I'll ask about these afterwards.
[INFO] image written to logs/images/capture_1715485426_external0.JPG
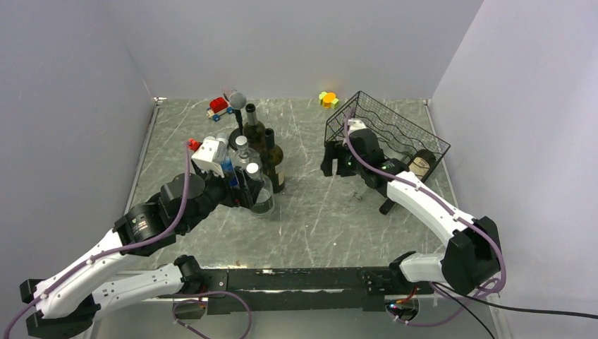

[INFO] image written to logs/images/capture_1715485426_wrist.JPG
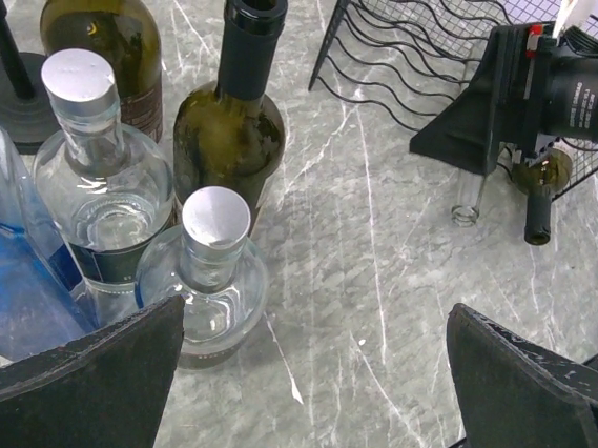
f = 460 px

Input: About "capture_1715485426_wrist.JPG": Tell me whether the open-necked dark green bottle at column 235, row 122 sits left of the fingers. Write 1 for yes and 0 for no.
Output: 1
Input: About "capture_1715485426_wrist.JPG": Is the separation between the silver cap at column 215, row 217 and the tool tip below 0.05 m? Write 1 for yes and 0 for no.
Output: 0
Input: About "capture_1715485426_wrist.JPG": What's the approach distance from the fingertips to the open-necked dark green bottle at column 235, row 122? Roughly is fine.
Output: 0.16 m
